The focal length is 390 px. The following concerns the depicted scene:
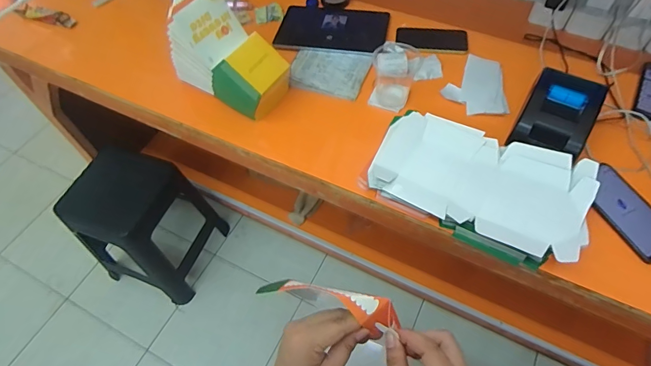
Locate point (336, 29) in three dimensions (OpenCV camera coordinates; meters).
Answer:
(0.025, -0.353, 0.894)

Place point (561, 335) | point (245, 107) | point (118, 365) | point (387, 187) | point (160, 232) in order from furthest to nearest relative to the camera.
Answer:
point (160, 232) > point (118, 365) > point (561, 335) > point (245, 107) > point (387, 187)

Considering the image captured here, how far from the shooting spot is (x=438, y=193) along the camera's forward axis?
2.061 ft

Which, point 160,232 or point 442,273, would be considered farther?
point 160,232

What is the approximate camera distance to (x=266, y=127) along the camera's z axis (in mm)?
759

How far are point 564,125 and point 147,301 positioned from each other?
1392mm

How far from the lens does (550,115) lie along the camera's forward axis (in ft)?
2.142

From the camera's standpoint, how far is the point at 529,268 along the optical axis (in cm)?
59.0

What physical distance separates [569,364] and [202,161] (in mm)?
1469

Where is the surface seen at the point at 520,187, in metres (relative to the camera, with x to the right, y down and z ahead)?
(0.313, 0.007, 0.624)

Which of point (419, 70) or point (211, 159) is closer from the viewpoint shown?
point (419, 70)

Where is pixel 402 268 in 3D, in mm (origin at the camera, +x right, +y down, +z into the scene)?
(264, 294, 1332)

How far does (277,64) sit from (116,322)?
1.175 metres

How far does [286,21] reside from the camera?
92.3 centimetres

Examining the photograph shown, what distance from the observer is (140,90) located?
1.125m

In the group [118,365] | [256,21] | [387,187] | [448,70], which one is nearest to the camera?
[387,187]

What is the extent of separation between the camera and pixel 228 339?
4.673 ft

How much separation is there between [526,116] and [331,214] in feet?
2.577

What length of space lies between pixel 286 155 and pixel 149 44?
644 mm

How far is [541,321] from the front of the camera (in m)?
1.206

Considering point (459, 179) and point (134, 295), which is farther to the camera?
point (134, 295)

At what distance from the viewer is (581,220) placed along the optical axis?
567 millimetres

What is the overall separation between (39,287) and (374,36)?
1.460 meters
